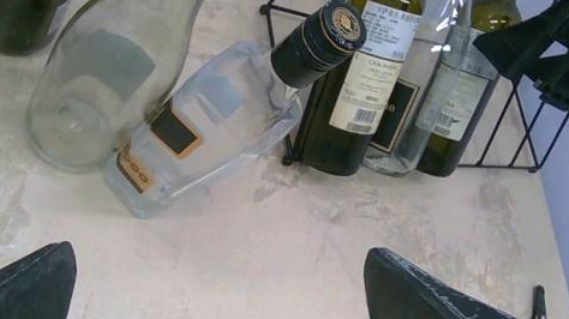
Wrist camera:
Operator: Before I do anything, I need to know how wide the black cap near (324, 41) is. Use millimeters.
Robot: Somewhere near 28 mm.
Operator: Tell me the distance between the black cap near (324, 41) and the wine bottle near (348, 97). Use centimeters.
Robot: Roughly 25.9 cm.
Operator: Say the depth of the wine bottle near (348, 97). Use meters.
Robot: 0.510 m or so.
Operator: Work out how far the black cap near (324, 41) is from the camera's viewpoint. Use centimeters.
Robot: About 25.9 cm from the camera.
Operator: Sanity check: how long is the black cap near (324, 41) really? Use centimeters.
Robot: Roughly 5.3 cm.
